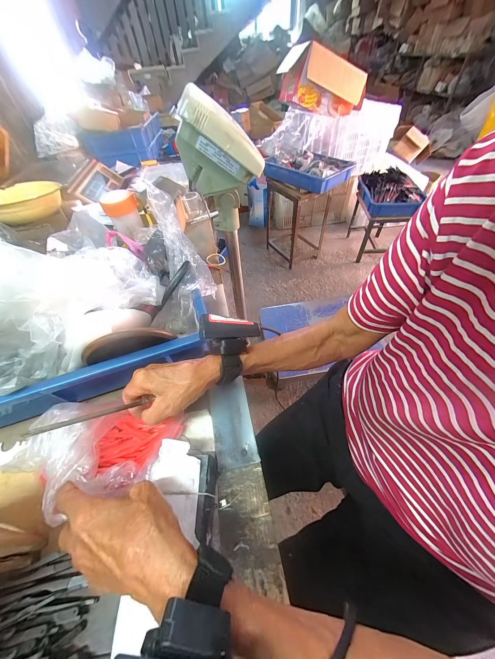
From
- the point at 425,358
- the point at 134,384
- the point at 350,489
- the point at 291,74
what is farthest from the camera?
the point at 291,74

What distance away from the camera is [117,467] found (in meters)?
0.24

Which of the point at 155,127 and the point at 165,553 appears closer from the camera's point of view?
the point at 165,553

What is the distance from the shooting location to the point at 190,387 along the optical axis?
0.24m

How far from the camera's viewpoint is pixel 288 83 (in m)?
1.30

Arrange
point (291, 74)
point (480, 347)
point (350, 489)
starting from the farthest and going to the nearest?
point (291, 74) → point (350, 489) → point (480, 347)

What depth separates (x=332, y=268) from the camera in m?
1.46

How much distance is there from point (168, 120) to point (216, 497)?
1.93 m

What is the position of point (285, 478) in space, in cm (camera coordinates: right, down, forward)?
(6.9, 27.4, 41.8)

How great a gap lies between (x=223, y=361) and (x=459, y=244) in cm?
23.4

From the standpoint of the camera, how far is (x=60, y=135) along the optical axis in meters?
0.90

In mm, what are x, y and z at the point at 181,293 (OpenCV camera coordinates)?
(-103, -56, 357)

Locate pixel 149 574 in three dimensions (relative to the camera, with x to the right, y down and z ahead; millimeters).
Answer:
(-61, 152, 141)

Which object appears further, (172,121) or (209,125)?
(172,121)

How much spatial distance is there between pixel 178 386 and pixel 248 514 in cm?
15.8

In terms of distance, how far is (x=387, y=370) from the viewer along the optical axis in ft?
0.89

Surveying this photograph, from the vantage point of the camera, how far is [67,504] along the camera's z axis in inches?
7.18

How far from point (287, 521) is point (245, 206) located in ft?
7.13

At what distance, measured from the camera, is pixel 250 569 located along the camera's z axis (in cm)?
22.1

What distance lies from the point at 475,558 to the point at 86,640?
35.2 cm

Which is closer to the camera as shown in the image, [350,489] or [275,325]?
[350,489]

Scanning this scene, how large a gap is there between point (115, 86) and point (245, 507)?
198.6 centimetres

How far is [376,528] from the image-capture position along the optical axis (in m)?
0.30
